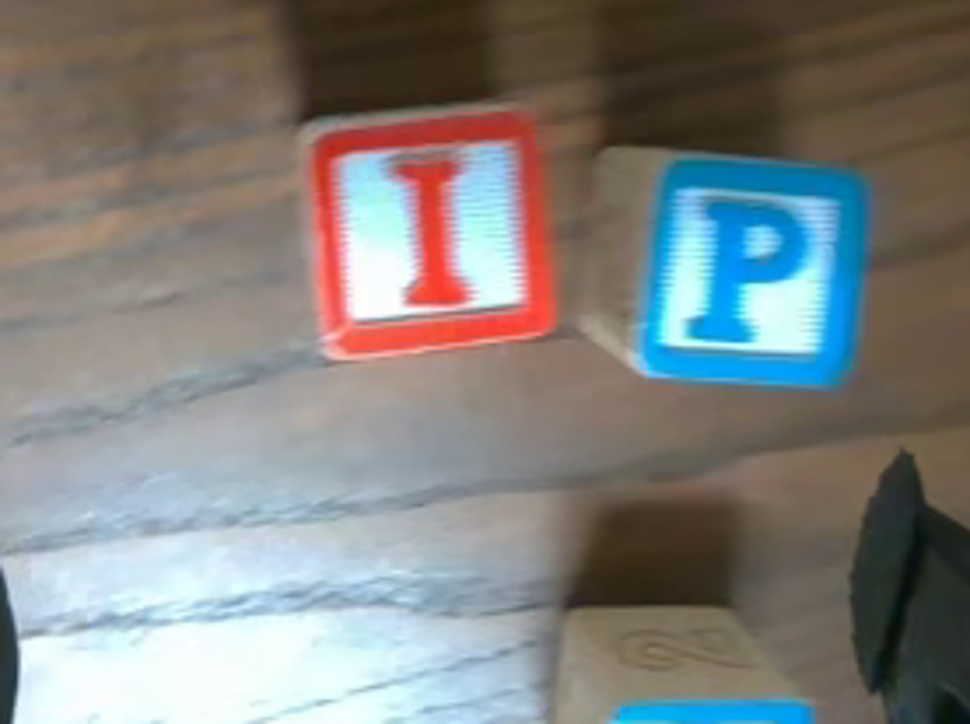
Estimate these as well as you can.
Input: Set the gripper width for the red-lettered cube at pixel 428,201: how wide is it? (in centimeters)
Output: 3.0 centimeters
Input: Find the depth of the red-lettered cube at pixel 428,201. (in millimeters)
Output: 145 millimeters
